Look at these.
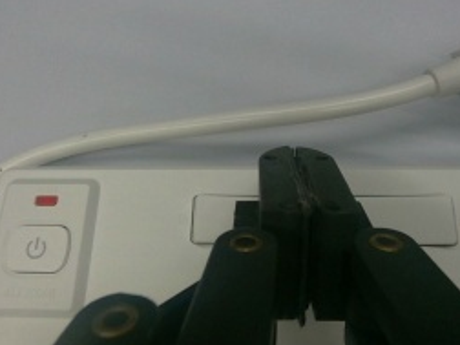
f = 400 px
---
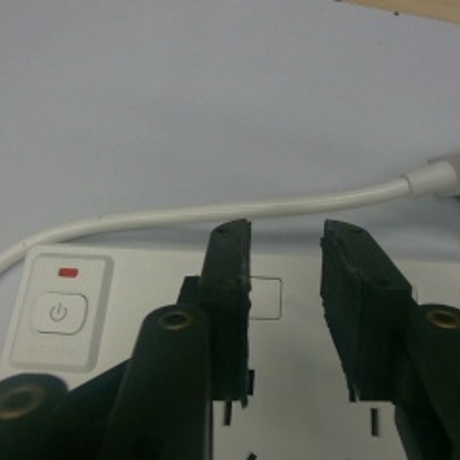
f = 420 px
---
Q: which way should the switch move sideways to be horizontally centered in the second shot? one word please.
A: right
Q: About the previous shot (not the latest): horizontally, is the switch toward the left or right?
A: left
